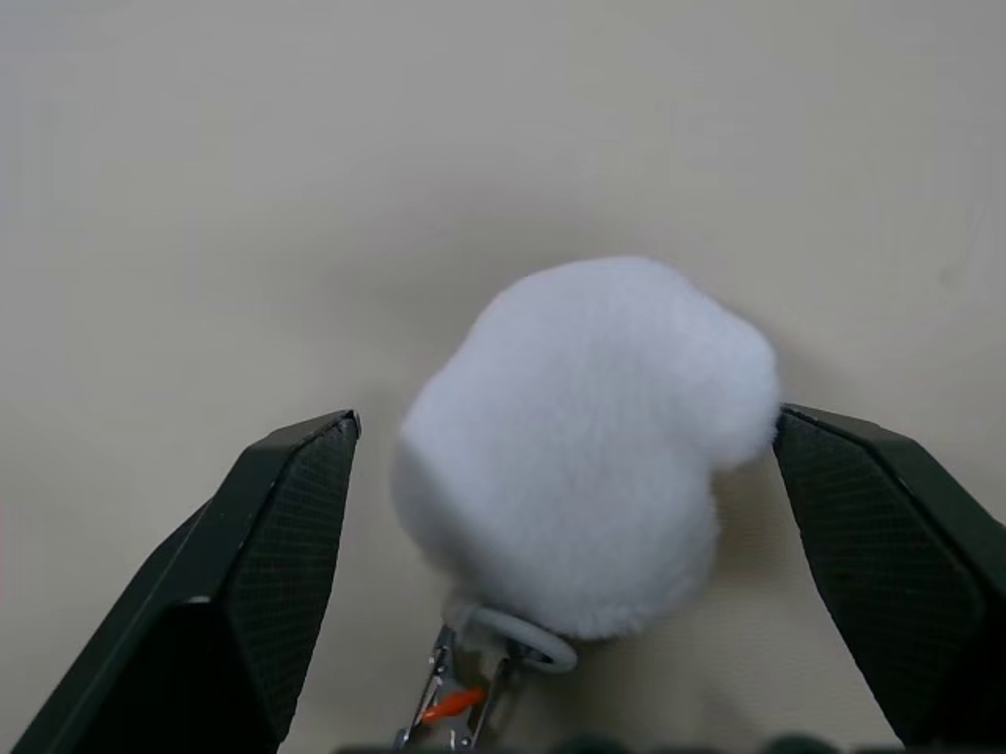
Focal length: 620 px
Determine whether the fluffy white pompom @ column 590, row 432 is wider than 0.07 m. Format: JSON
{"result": false}
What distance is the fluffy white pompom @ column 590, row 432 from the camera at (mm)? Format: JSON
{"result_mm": 95}
